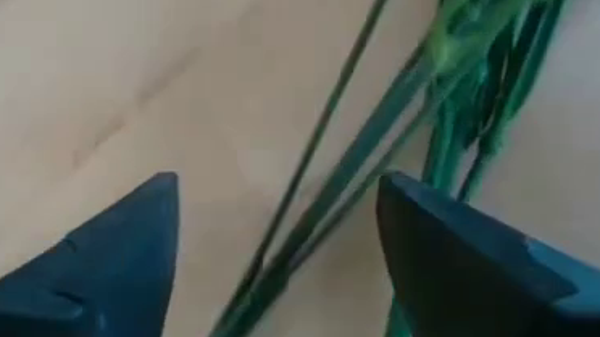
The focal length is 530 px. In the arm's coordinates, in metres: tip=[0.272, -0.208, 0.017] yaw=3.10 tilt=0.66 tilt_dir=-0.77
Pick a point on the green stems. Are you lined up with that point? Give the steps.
Green stems: pixel (455, 57)
Where the gripper would land, going straight down: (331, 180)
Error right in the picture ~ 0.031 m
Error up in the picture ~ 0.028 m
Picture right, in the arm's axes = (cos(yaw), sin(yaw)) = (cos(3.10), sin(3.10)) = (-0.999, 0.042)
Picture up, in the arm's axes = (-sin(yaw), cos(yaw)) = (-0.042, -0.999)
Move = error right * picture right + error up * picture up = 0.031 * (-0.999, 0.042) + 0.028 * (-0.042, -0.999) = (-0.032, -0.027) m
Target = tip + move = (0.272, -0.208) + (-0.032, -0.027) = (0.240, -0.235) m
Length of the move = sqrt((-0.032)**2 + (-0.027)**2) = 0.042 m
Lined up (within 0.02 m)? 0.042 >= 0.02, so no
